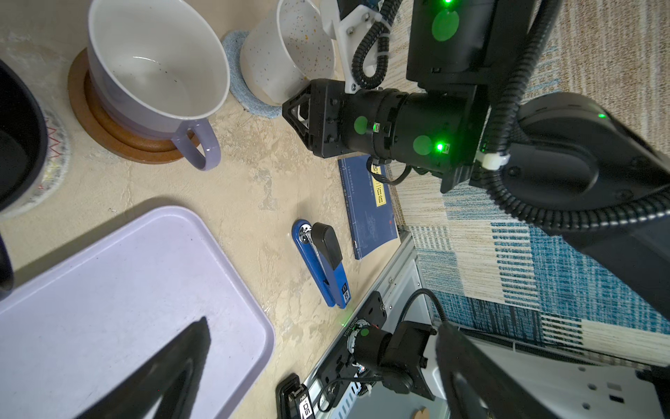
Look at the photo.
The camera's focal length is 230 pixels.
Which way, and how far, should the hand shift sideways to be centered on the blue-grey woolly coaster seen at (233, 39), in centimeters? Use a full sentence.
The lateral offset of the blue-grey woolly coaster seen at (233, 39) from the gripper fingertips is 11.4 cm left.
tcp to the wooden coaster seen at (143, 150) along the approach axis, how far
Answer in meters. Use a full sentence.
Measured along the approach axis, the fingertips are short of the wooden coaster seen at (143, 150) by 0.154 m.
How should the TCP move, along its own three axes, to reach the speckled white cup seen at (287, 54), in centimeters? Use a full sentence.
The hand-frame displacement from the fingertips to the speckled white cup seen at (287, 54) is 3.8 cm left, 10.7 cm up and 21.9 cm forward.
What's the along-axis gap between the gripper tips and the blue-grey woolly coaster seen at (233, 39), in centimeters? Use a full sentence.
Measured along the approach axis, the fingertips are short of the blue-grey woolly coaster seen at (233, 39) by 29.1 cm.
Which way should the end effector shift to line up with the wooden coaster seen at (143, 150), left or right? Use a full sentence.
Aligning the TCP with the wooden coaster seen at (143, 150) requires a shift to the left.
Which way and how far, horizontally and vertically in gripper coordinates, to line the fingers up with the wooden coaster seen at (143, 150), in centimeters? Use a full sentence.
The sideways and vertical offset from the gripper's axis to the wooden coaster seen at (143, 150) is 16.9 cm left and 3.1 cm up.
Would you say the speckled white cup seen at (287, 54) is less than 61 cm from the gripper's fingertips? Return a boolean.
True
